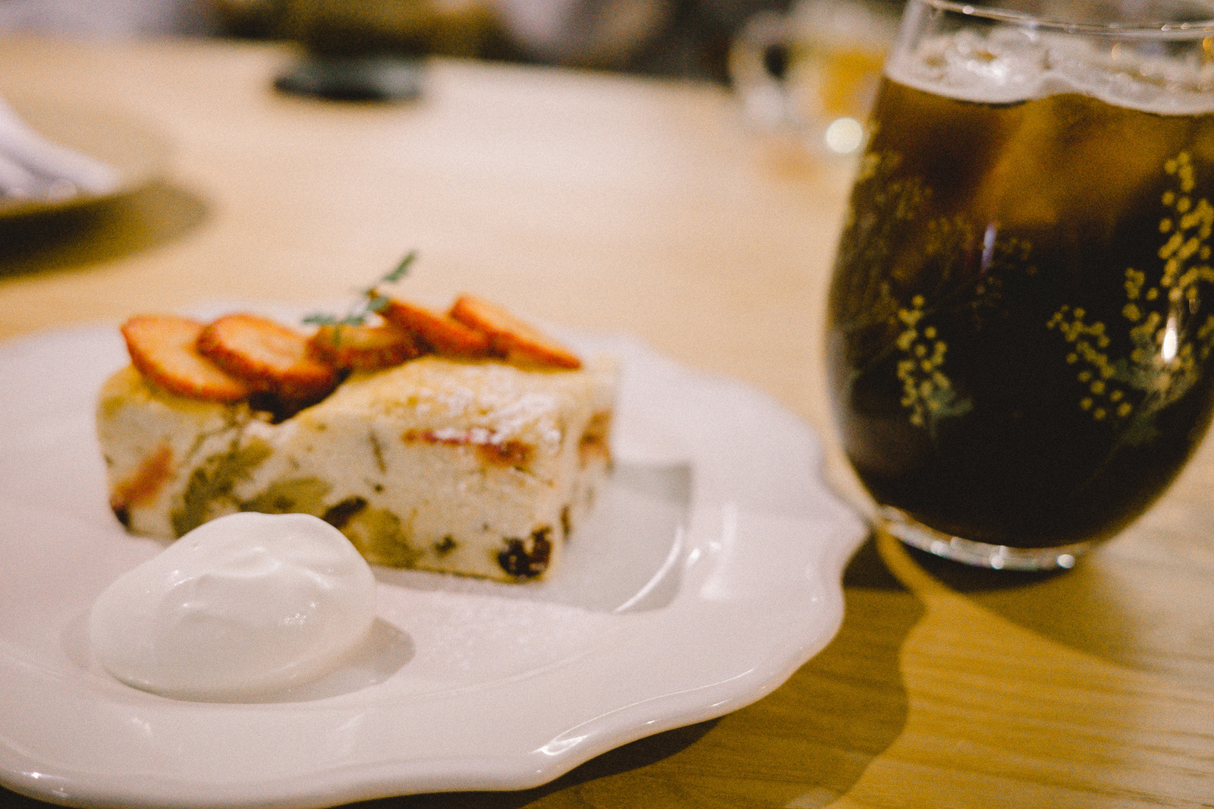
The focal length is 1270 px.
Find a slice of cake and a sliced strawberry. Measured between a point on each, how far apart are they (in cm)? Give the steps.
Slice of cake: at (374, 457), depth: about 26.0 cm
Sliced strawberry: at (267, 357), depth: about 26.3 cm
Offset in the image plane: about 3.1 cm
Depth offset = 26.3 - 26.0 = 0.3 cm
Straight-line distance = sqrt(offset in the image plane^2 + depth offset^2) = sqrt(3.1^2 + 0.3^2) = 3.1 cm
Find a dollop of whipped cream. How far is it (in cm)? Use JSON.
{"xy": [237, 609], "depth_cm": 22.0}
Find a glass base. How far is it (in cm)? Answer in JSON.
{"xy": [976, 549], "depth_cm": 25.8}
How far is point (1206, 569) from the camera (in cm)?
27.1
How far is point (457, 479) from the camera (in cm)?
25.9
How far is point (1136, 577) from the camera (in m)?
0.27
